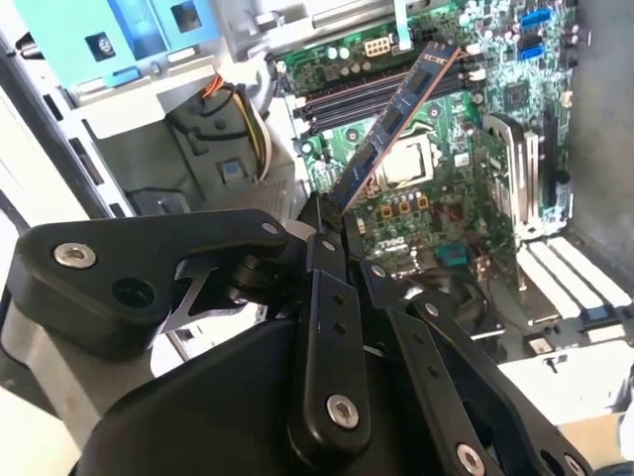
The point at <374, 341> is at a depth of 9.6 centimetres.
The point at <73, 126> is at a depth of 20.1 centimetres.
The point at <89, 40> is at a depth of 18.0 centimetres.
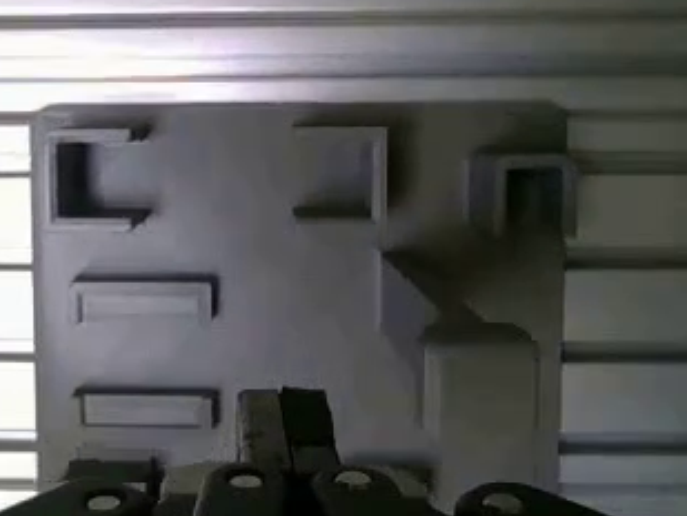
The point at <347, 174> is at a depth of 35.7 centimetres.
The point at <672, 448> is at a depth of 39.7 centimetres.
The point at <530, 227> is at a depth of 37.0 centimetres.
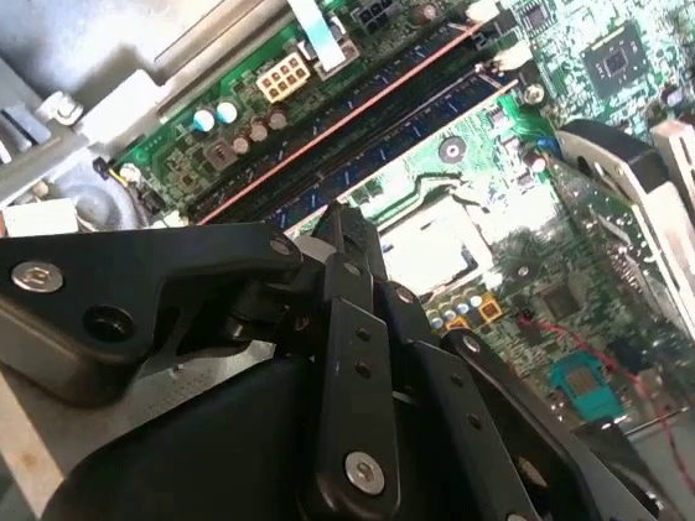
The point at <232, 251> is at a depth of 9.8 centimetres.
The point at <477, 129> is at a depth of 20.9 centimetres.
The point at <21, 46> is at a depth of 19.5 centimetres.
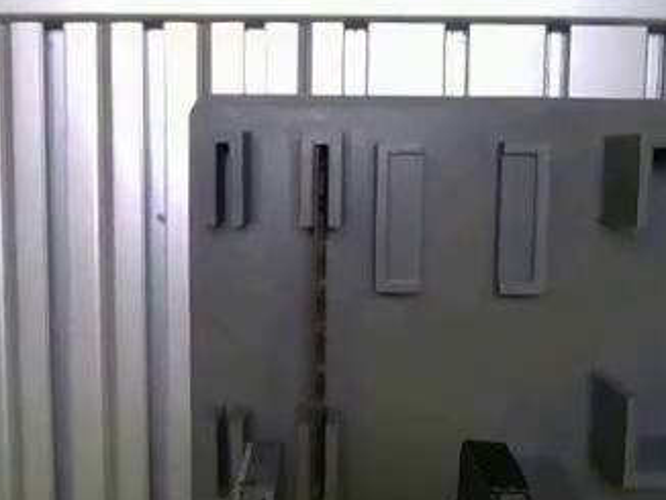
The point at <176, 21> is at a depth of 31.6 centimetres.
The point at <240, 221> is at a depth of 29.6 centimetres.
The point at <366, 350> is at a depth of 32.0 centimetres.
